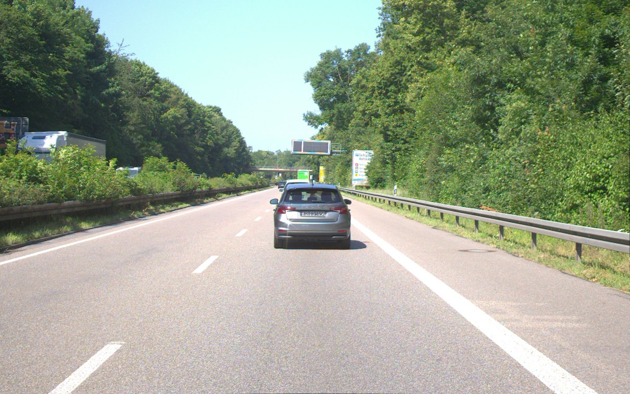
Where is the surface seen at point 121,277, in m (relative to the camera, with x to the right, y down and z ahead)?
(-2.89, 1.28, 16.99)

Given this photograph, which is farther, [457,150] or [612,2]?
[457,150]

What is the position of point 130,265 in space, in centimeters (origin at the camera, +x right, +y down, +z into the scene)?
(-315, 124, 1939)

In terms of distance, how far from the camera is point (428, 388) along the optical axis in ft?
26.9

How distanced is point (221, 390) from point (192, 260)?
12445 millimetres

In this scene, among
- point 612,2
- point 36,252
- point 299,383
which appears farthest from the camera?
point 612,2

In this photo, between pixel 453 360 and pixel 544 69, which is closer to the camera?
pixel 453 360

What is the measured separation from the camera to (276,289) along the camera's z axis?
1549cm

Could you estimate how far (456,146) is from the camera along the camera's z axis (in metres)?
55.1

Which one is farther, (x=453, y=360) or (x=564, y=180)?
(x=564, y=180)

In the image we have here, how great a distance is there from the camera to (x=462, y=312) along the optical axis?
509 inches

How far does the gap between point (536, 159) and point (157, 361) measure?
2826 centimetres

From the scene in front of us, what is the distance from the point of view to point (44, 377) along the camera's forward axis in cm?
850

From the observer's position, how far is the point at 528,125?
125 ft

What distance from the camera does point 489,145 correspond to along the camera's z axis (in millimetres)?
44299

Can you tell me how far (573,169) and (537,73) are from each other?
22.8 ft

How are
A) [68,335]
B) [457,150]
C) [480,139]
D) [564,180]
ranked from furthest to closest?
[457,150] > [480,139] > [564,180] > [68,335]

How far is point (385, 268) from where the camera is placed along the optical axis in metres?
19.1

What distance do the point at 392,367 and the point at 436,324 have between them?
2792 millimetres

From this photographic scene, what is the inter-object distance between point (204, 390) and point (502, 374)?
2.36 m

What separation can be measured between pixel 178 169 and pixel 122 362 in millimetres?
57329

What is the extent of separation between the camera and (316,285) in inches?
631

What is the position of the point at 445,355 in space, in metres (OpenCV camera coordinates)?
(1.16, 1.40, 9.80)
